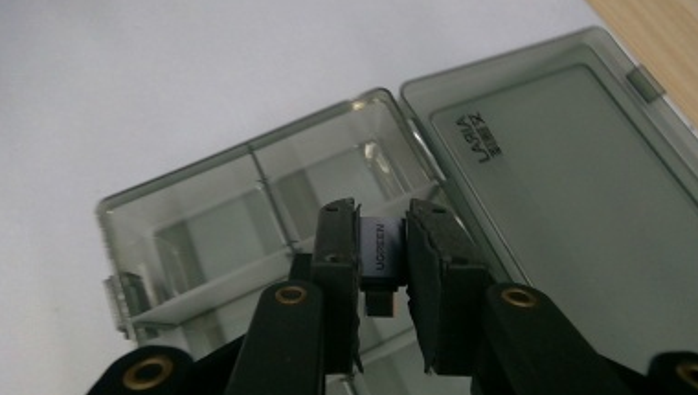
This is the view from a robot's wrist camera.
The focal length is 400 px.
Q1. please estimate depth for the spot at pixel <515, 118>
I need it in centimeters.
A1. I'd estimate 20.7 centimeters.

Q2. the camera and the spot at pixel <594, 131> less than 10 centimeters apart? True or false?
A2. False

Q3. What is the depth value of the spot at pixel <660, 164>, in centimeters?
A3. Close to 20.1 centimeters.

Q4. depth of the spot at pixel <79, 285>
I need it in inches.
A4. The spot at pixel <79, 285> sits about 7.2 inches away.

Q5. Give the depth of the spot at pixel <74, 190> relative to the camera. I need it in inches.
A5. 7.9 inches.

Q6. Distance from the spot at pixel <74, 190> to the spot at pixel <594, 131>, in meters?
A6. I get 0.269 meters.

